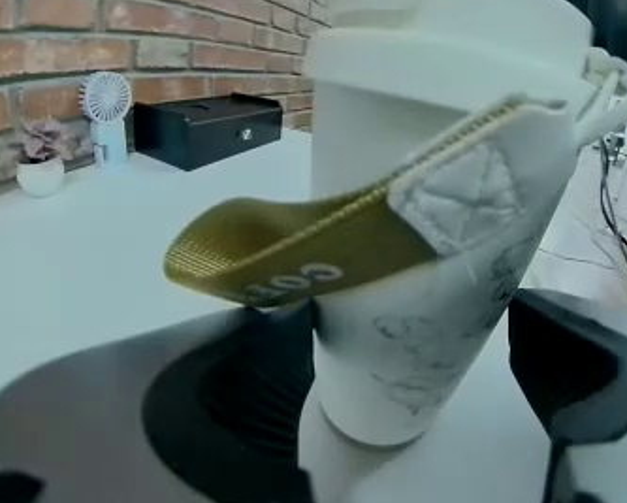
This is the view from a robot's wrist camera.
depth separation the surface at (411,206) to the surface at (364,362) (inches): 1.6
the surface at (211,168) depth (inches): 16.9
lens-to-surface at (232,106) distance (inches): 19.5
the surface at (452,387) z distance from camera (inches): 3.7
estimated 3D distance, the surface at (488,106) to the surface at (452,387) (inches): 3.8
the surface at (326,162) compared to the surface at (488,106), nearer: surface at (488,106)
